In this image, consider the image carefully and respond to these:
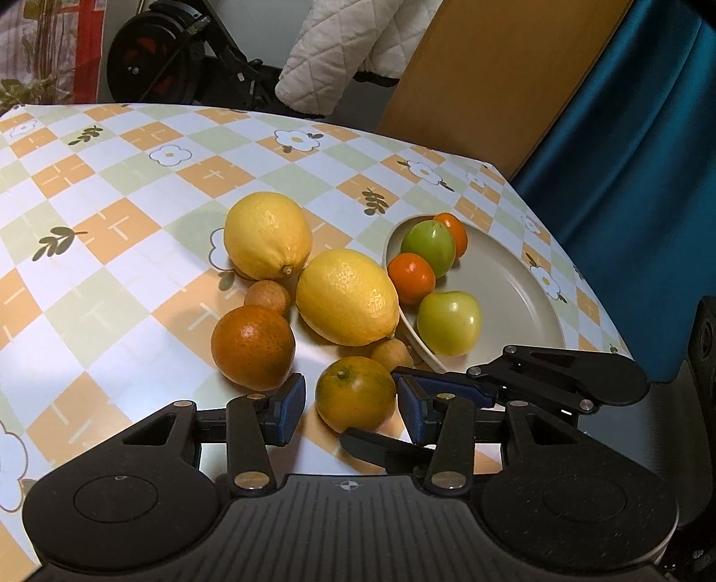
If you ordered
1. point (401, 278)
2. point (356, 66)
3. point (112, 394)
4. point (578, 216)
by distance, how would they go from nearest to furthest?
point (112, 394) → point (401, 278) → point (578, 216) → point (356, 66)

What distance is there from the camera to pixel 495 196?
0.483 m

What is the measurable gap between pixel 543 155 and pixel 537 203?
111mm

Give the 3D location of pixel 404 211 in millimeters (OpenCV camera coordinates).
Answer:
(58, -98, 346)

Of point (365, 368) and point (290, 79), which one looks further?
point (290, 79)

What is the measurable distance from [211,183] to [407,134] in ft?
1.616

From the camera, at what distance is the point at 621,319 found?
1.510ft

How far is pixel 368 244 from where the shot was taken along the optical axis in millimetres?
289

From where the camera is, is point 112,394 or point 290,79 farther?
point 290,79

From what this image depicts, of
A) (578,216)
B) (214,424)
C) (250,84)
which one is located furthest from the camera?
(250,84)

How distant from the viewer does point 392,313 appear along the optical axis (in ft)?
0.650

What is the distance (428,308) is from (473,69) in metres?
0.549

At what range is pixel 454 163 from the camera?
1.661ft

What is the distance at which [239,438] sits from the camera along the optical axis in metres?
0.077

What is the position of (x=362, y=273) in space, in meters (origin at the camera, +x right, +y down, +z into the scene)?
(0.007, -0.017, 0.192)

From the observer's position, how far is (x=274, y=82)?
0.787m

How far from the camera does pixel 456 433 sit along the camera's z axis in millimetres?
80

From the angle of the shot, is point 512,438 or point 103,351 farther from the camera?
point 103,351

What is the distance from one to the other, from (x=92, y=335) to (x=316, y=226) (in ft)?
0.635

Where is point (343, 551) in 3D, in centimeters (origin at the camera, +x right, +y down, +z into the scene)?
(-0.1, 3.8, 4.1)

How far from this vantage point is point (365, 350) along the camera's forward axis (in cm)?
21.7

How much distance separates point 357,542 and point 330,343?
17.3 centimetres

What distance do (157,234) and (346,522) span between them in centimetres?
23.2
